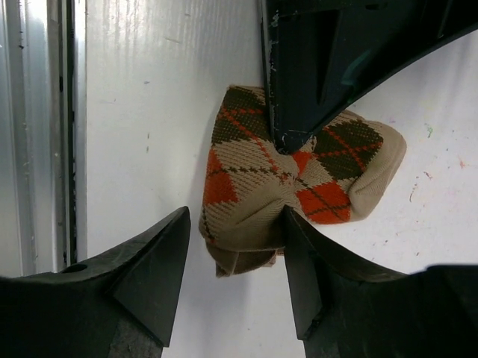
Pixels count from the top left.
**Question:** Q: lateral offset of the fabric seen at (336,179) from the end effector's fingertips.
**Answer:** right: 5.7 cm

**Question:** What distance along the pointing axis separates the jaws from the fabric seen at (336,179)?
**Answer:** approximately 2.4 cm

